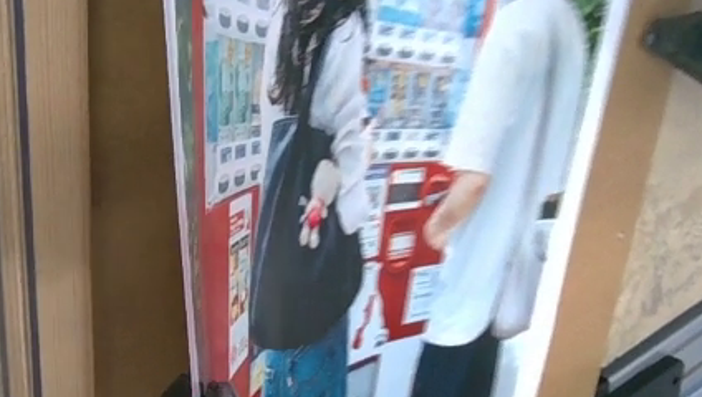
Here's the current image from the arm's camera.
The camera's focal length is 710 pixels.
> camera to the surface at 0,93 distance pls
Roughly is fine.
Somewhere near 0.17 meters.
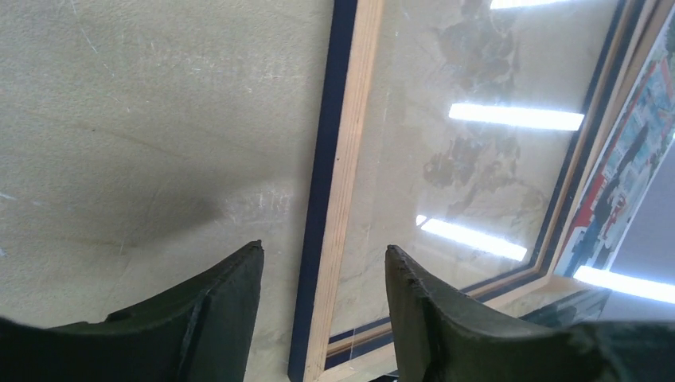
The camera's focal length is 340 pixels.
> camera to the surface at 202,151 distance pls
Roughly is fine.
Somewhere near 0.15 meters.
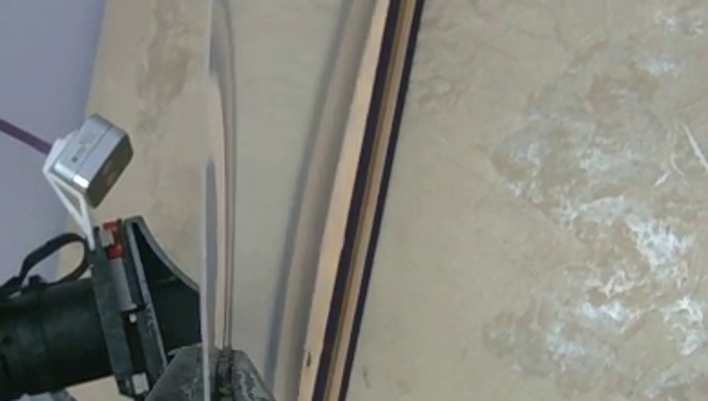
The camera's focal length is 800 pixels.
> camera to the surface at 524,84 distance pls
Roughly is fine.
Somewhere near 0.38 meters.
